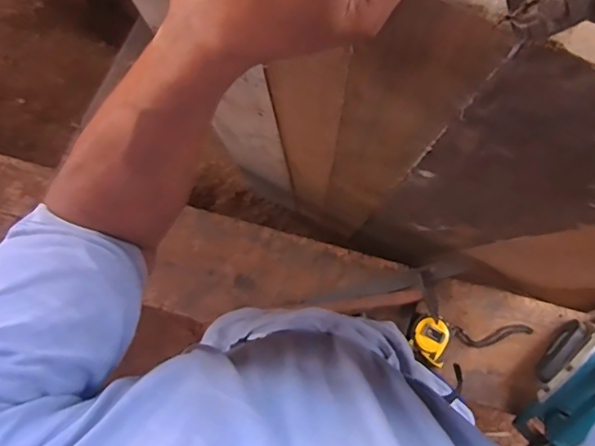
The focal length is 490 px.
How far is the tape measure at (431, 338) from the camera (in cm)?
80.4
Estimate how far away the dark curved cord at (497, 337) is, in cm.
81.6
